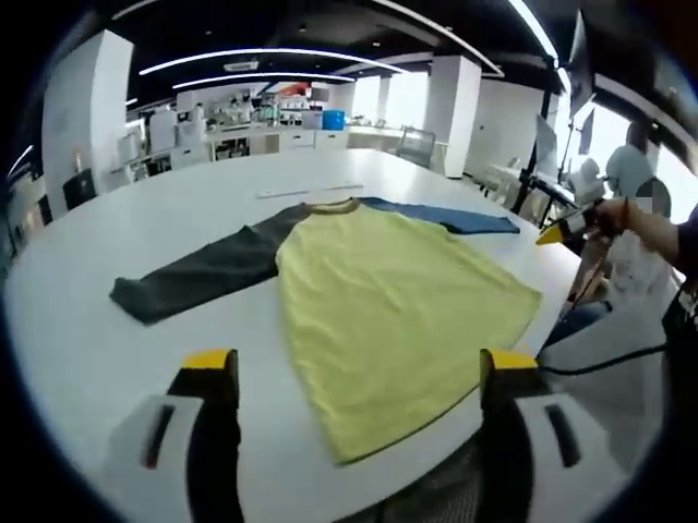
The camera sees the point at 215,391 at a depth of 6.2 cm.
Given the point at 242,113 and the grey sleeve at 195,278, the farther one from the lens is the point at 242,113.
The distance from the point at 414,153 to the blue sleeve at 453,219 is 263.6 cm.
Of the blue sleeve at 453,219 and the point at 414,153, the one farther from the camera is the point at 414,153.
